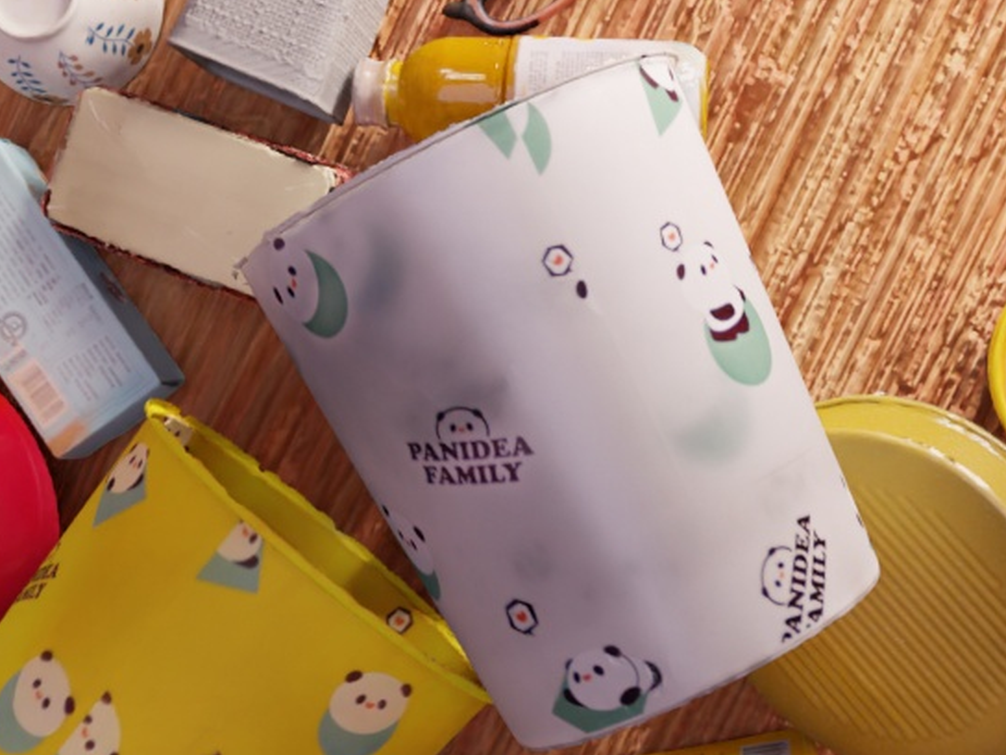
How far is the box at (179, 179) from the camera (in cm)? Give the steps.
Endpoints: (72, 107), (322, 198)
Physical size ≈ 14.3 cm
Size in pixels = sqrt((322 - 72)^2 + (198 - 107)^2) = 266 px
Focal length ≈ 1700 px
Depth = focal length * physical size / size in pixels = 1700 * 14.3 / 266 = 91.4 cm
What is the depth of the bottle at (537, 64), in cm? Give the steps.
Endpoints: (350, 94), (705, 73)
Physical size ≈ 19.1 cm
Size in pixels = sqrt((705 - 350)^2 + (94 - 73)^2) = 356 px
Depth = focal length * physical size / size in pixels = 1700 * 19.1 / 356 = 91.2 cm
